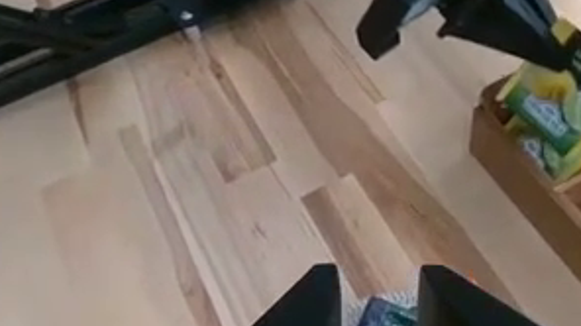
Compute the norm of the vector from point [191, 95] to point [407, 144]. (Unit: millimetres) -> 189 mm
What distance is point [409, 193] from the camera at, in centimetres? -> 45.8 cm
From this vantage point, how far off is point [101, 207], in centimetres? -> 49.5 cm
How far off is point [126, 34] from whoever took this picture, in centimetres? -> 57.9 cm
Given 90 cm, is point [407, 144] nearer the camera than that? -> yes
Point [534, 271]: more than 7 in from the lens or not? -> yes
